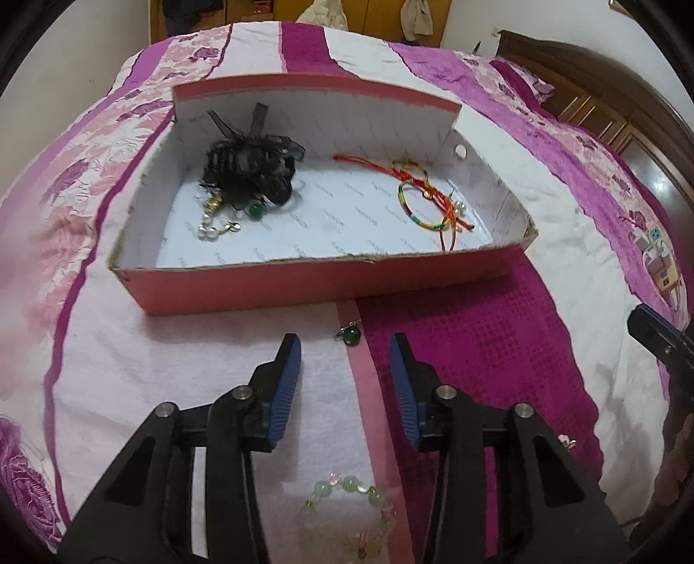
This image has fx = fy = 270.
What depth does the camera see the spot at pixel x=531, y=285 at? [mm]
188 mm
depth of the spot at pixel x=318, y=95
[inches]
7.4 in
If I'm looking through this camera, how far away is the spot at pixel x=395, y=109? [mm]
210 mm
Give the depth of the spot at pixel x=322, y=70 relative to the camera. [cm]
53.8 cm
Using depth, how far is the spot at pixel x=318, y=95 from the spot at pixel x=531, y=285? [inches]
9.6 in
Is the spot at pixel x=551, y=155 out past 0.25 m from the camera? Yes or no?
yes
